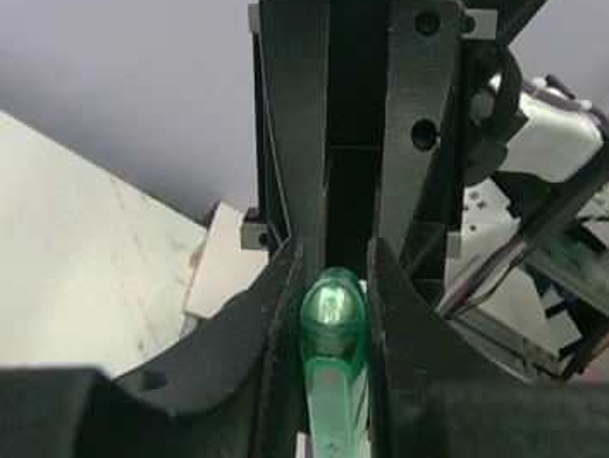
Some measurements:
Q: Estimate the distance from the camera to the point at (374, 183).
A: ~0.217 m.
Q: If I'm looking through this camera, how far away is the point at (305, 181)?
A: ~0.188 m.
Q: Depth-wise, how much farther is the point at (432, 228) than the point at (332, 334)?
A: ~0.099 m.
